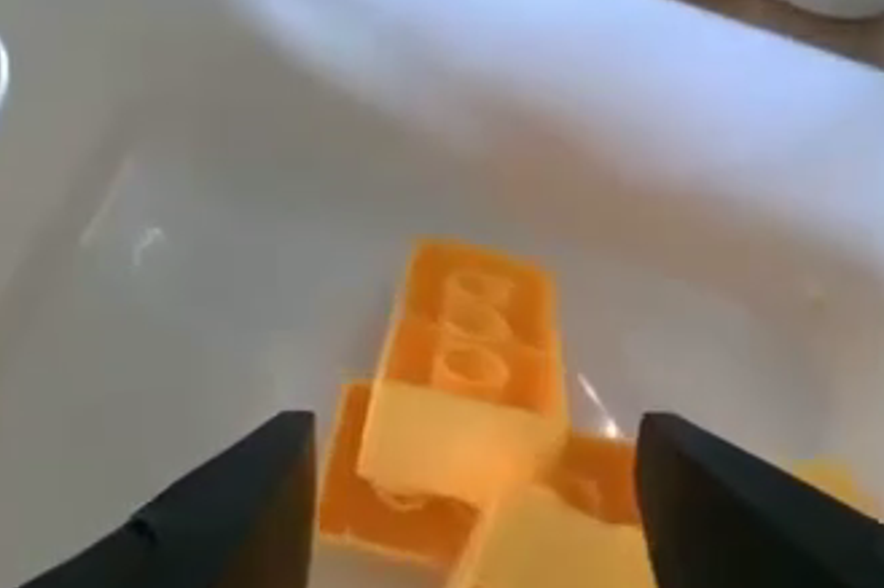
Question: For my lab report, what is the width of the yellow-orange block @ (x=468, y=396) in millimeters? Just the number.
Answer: 32

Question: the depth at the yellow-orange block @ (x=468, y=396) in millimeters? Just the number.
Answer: 147

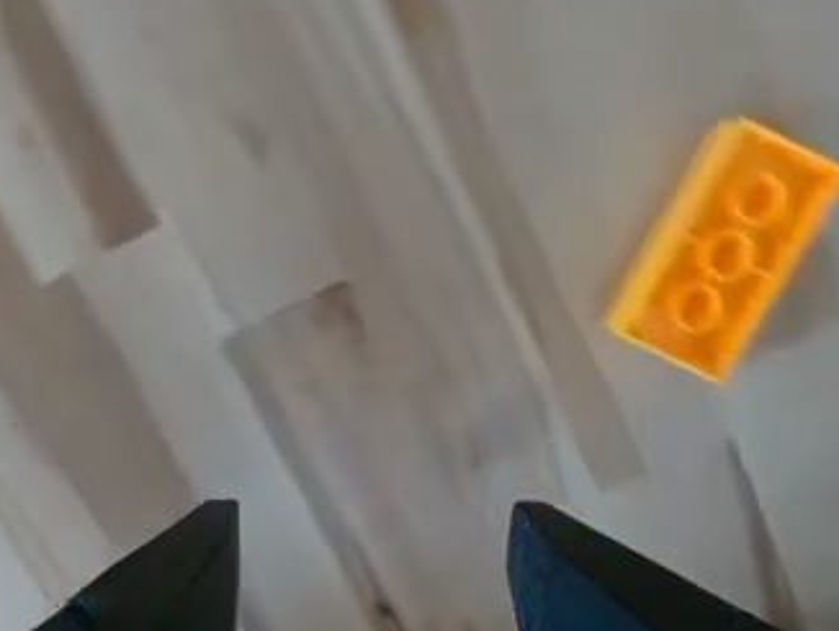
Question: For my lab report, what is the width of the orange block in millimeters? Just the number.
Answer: 36

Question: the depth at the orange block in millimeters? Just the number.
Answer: 222

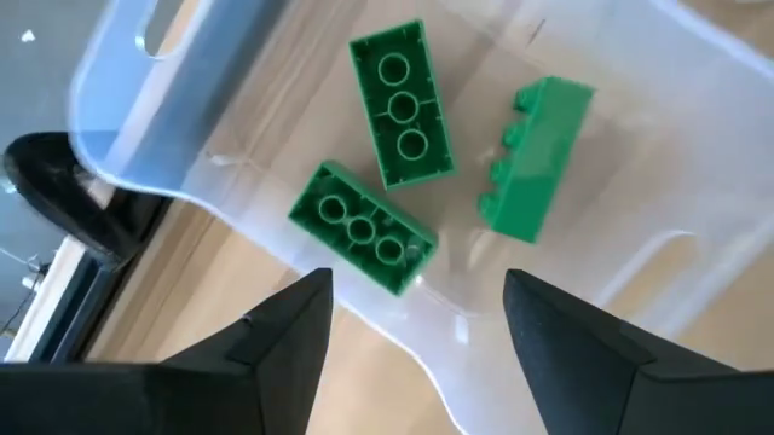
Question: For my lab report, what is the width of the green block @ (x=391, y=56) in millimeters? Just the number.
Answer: 31

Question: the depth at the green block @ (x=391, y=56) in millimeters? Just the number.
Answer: 162

